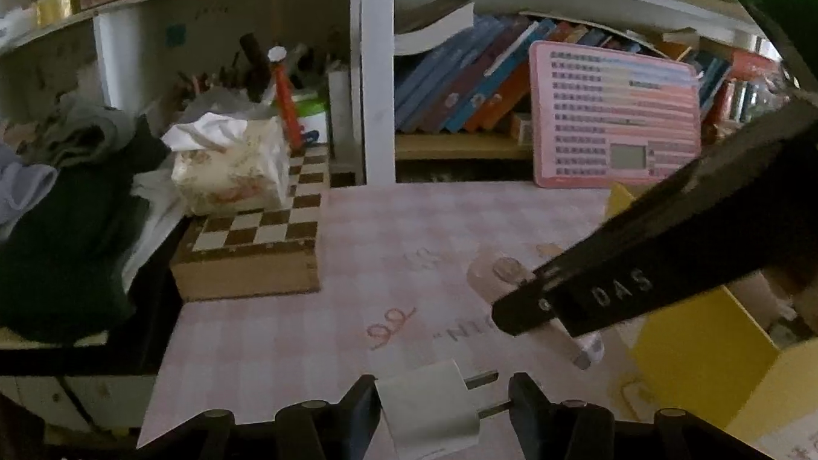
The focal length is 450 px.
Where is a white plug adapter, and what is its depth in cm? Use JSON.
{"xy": [431, 408], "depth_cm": 13.0}
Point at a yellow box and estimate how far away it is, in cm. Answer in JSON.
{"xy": [742, 354], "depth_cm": 23.1}
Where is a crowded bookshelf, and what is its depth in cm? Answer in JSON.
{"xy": [477, 76], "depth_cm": 62.9}
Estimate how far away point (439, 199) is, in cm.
57.9
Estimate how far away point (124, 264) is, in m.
0.355
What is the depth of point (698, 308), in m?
0.272
